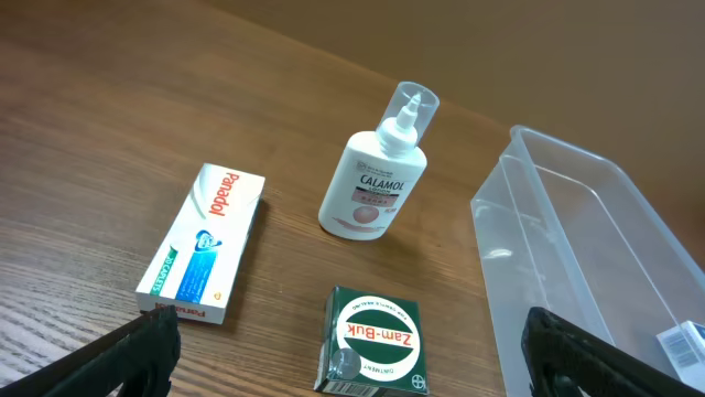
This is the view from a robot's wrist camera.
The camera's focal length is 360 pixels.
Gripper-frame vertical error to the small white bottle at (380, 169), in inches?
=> down 0.8 in
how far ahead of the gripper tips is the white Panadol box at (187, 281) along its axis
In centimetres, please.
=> 10.0 cm
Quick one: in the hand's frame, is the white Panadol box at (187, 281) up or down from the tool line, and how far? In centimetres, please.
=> down 6.6 cm
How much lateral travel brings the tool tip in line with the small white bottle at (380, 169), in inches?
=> right 0.8 in
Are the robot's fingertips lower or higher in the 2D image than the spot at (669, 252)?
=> lower
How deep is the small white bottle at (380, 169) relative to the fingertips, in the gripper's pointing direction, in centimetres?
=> 16.7 cm
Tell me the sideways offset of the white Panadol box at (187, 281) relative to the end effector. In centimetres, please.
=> left 9.9 cm
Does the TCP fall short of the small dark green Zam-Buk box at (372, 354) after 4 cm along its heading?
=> yes
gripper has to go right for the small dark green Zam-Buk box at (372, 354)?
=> yes
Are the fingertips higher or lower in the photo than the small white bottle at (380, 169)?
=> lower
